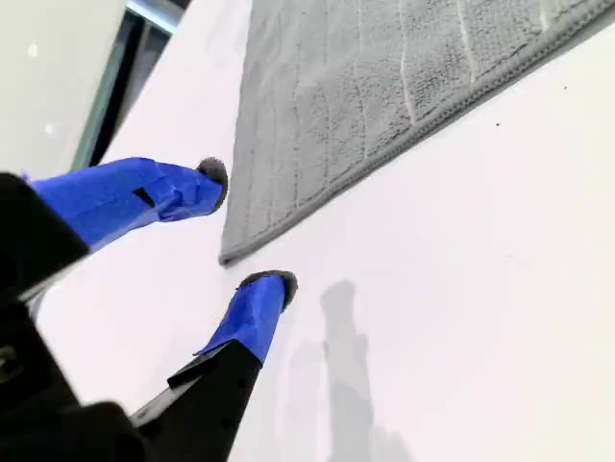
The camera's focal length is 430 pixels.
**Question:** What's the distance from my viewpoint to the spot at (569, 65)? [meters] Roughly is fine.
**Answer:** It's 0.12m away.

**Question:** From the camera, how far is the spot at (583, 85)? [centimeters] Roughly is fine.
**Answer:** About 12cm from the camera.

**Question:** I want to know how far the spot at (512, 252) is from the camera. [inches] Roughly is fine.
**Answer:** 5in.

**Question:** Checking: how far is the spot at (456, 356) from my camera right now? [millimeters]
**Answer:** The depth is 117mm.

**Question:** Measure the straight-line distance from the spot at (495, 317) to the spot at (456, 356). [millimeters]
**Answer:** approx 15mm

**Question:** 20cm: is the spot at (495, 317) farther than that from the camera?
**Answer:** No.

